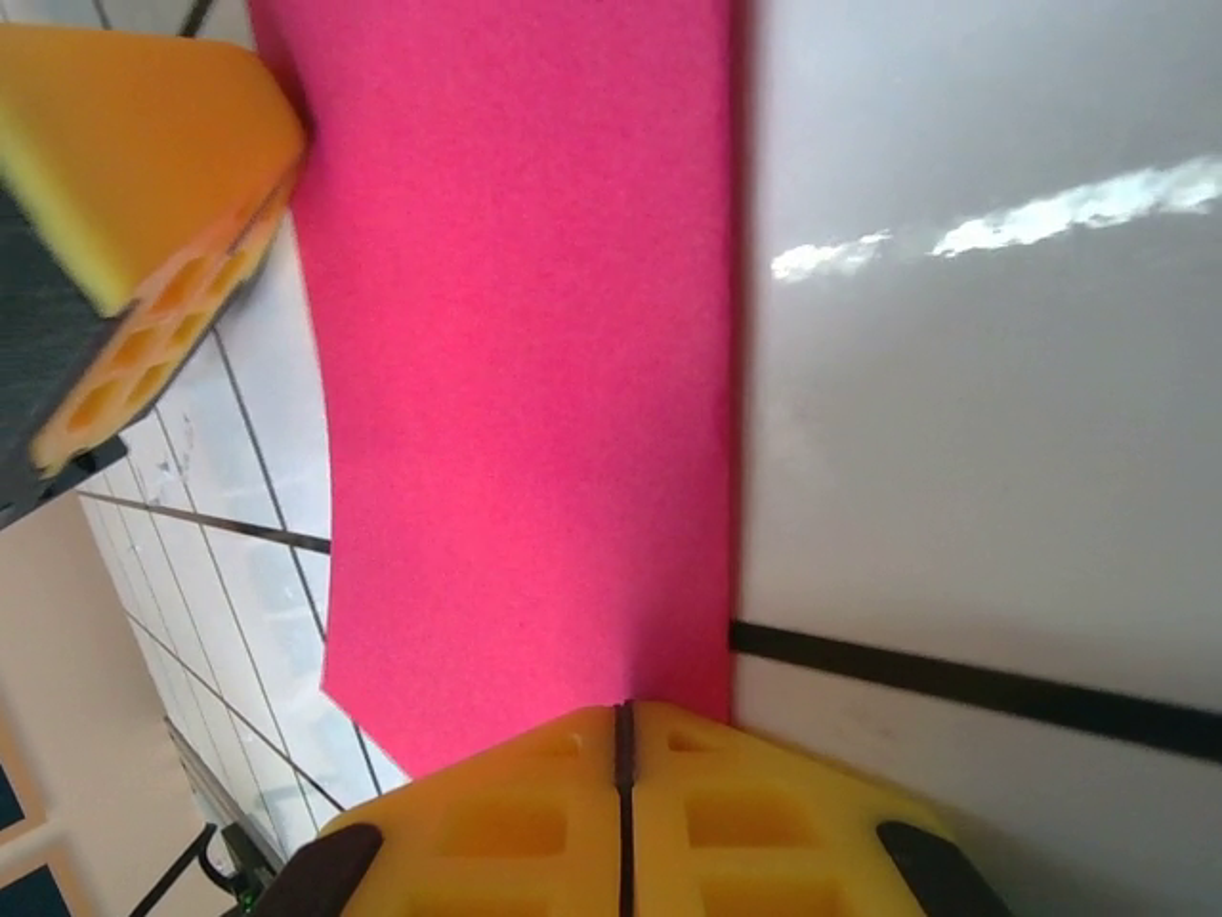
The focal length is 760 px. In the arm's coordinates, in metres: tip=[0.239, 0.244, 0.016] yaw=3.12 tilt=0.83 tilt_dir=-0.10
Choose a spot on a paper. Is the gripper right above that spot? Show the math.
Paper: at (535, 363)
Going straight down, the gripper lands at: (652, 727)
Gap right in the picture ~ -0.017 m
Gap up in the picture ~ 0.045 m
Picture right, in the arm's axes = (cos(yaw), sin(yaw)) = (cos(3.12), sin(3.12)) = (-1.000, 0.022)
Picture up, in the arm's axes = (-sin(yaw), cos(yaw)) = (-0.022, -1.000)
Move = gap right * picture right + gap up * picture up = -0.017 * (-1.000, 0.022) + 0.045 * (-0.022, -1.000) = (0.016, -0.045) m
New position = tip + move = (0.239, 0.244) + (0.016, -0.045) = (0.255, 0.199) m
Length of the move = sqrt(0.016**2 + (-0.045)**2) = 0.048 m
Lined up (within 0.02 m)? 0.048 >= 0.02, so no
